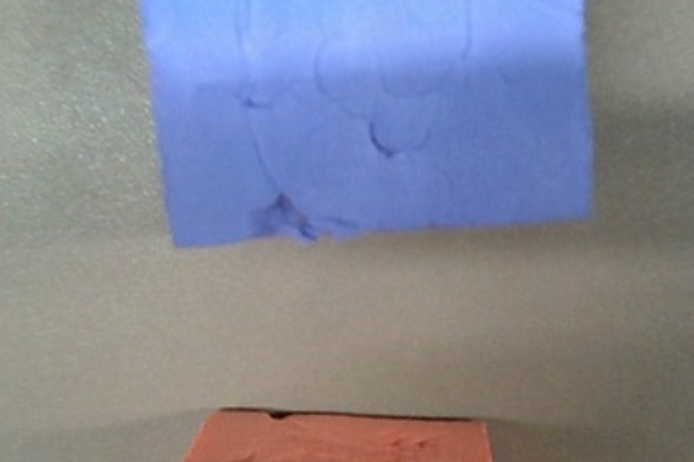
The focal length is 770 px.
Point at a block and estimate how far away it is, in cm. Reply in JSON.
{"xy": [362, 4], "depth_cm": 10.1}
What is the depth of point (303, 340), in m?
0.174
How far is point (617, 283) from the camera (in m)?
0.170
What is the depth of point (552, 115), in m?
0.105
